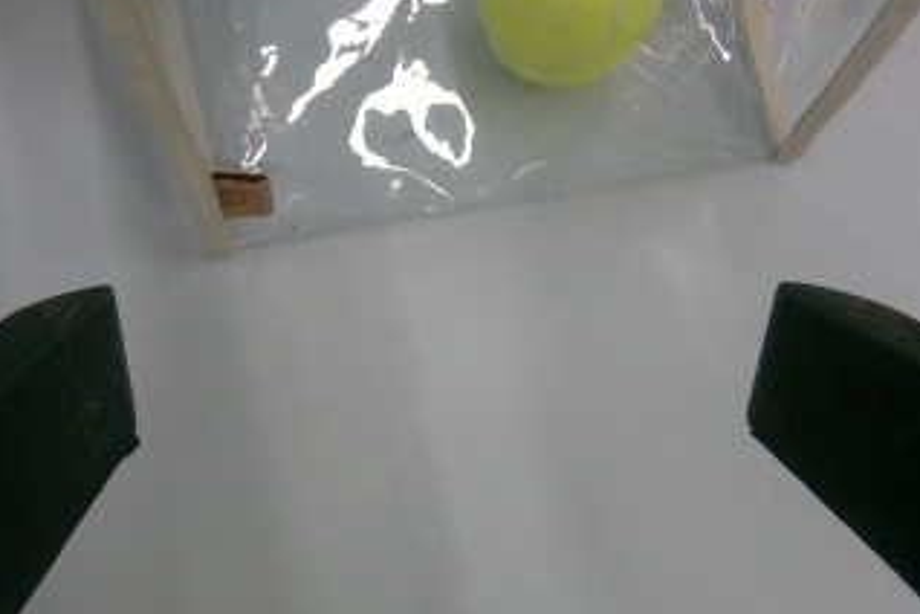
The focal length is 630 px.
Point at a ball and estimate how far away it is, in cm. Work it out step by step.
Location: (574, 21)
Edges: (484, 28), (649, 28)
Span in pixels = 649 - 484 = 165 px
Real span ≈ 6.1 cm
Distance from the camera = focal length * real span / span in pixels = 630 * 6.1 / 165 = 23.3 cm
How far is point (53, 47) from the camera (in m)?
0.260
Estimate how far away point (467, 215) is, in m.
0.258
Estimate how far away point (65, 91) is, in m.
0.257
